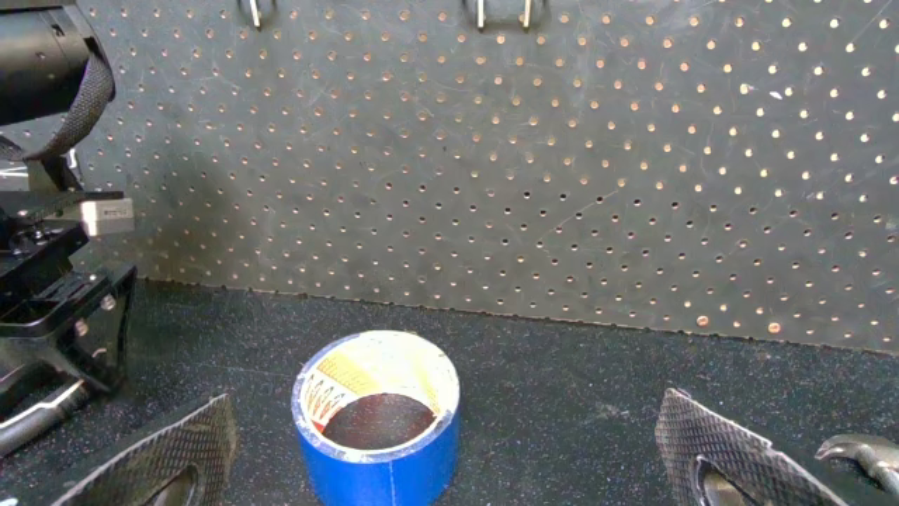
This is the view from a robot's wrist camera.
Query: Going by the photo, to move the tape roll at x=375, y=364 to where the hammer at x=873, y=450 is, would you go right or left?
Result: Right
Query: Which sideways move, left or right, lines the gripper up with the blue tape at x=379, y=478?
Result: Left
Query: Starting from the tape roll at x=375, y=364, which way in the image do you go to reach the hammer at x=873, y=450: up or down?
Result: Down
